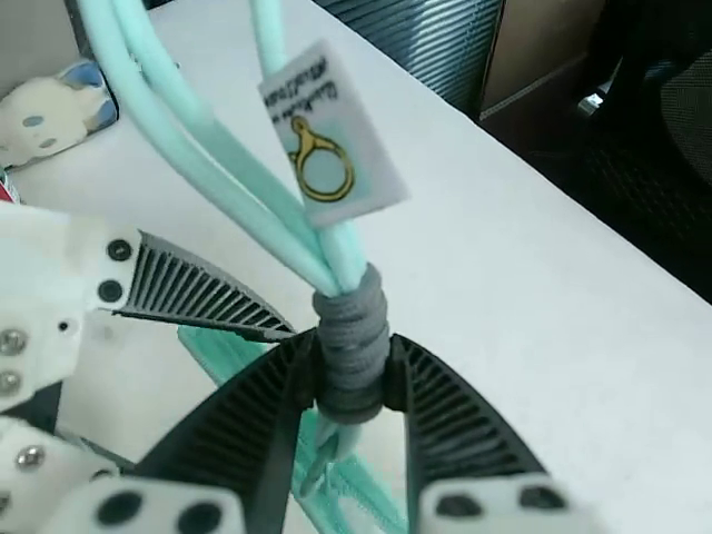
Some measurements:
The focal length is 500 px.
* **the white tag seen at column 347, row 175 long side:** 3 centimetres.
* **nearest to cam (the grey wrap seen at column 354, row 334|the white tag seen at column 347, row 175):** The white tag.
